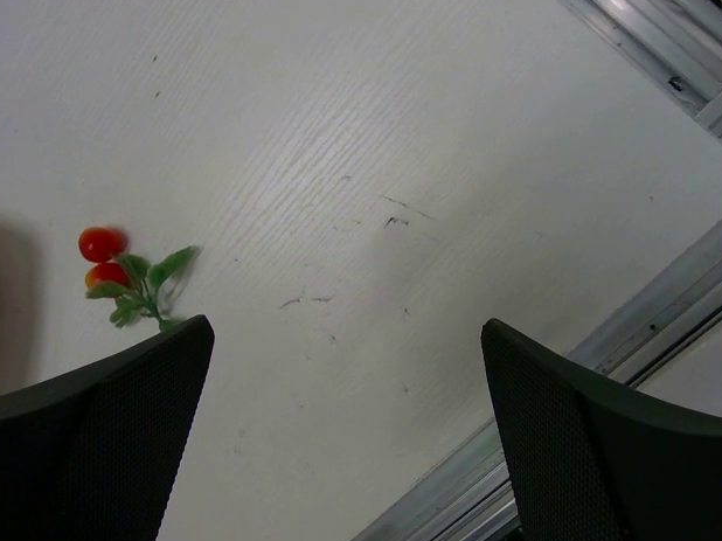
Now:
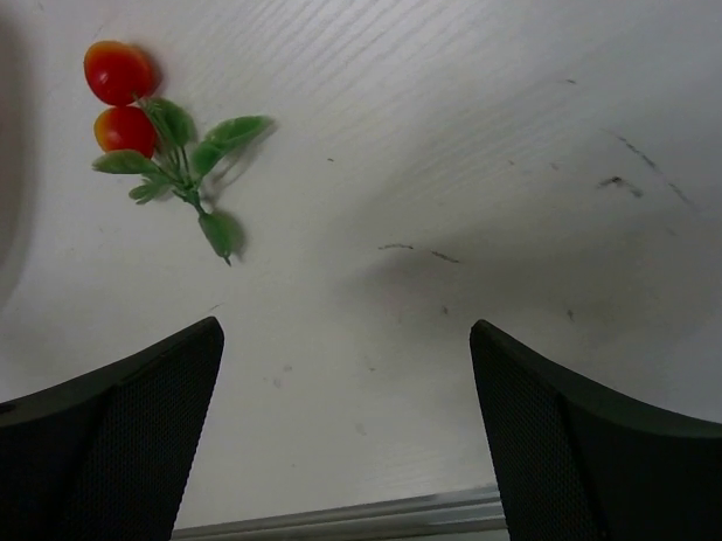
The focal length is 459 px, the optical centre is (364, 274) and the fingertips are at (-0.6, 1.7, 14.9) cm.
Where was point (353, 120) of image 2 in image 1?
[243, 232]
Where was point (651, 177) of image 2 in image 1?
[407, 211]
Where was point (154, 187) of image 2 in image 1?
[127, 310]
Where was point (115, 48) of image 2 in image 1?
[97, 229]
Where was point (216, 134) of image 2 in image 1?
[164, 261]
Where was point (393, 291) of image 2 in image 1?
[297, 337]
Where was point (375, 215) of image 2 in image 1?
[271, 286]
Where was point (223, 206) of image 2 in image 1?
[175, 314]
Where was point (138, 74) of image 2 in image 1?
[112, 241]
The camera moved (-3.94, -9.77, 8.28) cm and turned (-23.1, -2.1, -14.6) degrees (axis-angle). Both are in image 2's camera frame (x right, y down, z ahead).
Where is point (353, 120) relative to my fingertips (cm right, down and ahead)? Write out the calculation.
In image 1: (243, 232)
Lens distortion: small
Corrected for the turn = (243, 232) rotated by (23.1, 2.1, 14.6) degrees = (287, -3)
Shift in y = -3 - 120 = -123 px
Pixels from centre = -3 - 274 = -277 px
Depth = (focal length × move down - pixels from centre × move ahead) / shift = (459 × (-9.77) - (-277) × 8.28) / (-123) = (-4484.43 - (-2293.56)) / (-123) = -2190.87 / (-123) = 17.8 cm
Right of the camera = (x - centre x) × depth / focal length = (353 - 364) × 17.8 / 459 = -0.4 cm
Down from the camera = (y - centre y) × depth / focal length = (120 - 274) × 17.8 / 459 = -6.0 cm
Offset = (right, down, depth) - fingertips = (-0.4, -6.0, 17.8) - (-0.6, 1.7, 14.9) = (0.2, -7.7, 2.9) cm
If I closed now, would that point be between the fingertips? no
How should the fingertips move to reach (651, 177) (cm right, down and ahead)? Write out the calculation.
In image 1: (407, 211)
Lens distortion: small
Corrected for the turn = (407, 211) rotated by (23.1, 2.1, 14.6) degrees = (475, 19)
Shift in x = 475 - 651 = -176 px
Pixels from centre = 475 - 364 = 111 px
Depth = (focal length × move right - pixels from centre × move ahead) / shift = (459 × (-3.94) - 111 × 8.28) / (-176) = (-1808.46 - 919.08) / (-176) = -2727.54 / (-176) = 15.5 cm
Right of the camera = (x - centre x) × depth / focal length = (651 - 364) × 15.5 / 459 = 9.7 cm
Down from the camera = (y - centre y) × depth / focal length = (177 - 274) × 15.5 / 459 = -3.3 cm
Offset = (right, down, depth) - fingertips = (9.7, -3.3, 15.5) - (-0.6, 1.7, 14.9) = (10.3, -5.0, 0.6) cm
If I closed now, would that point be between the fingertips? no
